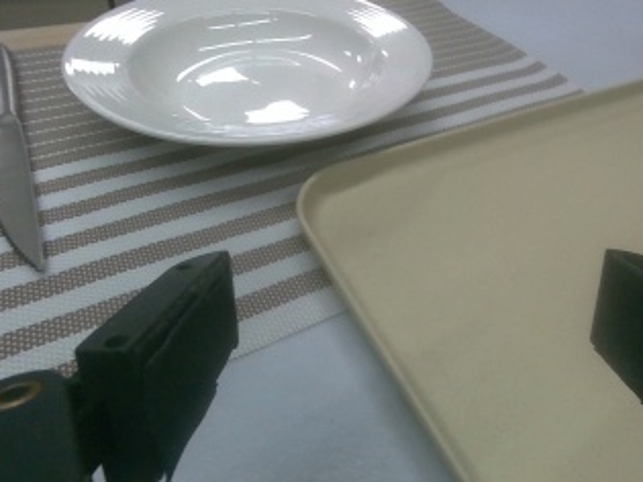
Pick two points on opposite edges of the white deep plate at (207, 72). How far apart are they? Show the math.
Actual size ~ 19.9 cm
Edge pixels: (64, 72), (429, 72)
Size in pixels = 429 - 64 = 365 px
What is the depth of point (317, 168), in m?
0.241
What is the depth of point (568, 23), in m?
0.428
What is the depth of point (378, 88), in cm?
25.8
